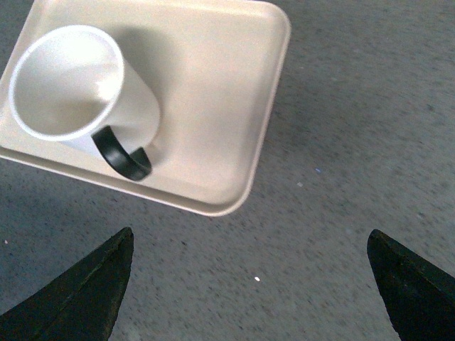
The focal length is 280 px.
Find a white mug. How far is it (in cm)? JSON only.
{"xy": [109, 120], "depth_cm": 19.1}
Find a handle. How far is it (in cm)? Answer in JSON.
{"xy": [133, 166], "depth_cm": 18.8}
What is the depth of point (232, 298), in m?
0.222
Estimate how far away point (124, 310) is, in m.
0.231
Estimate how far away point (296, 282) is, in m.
0.218
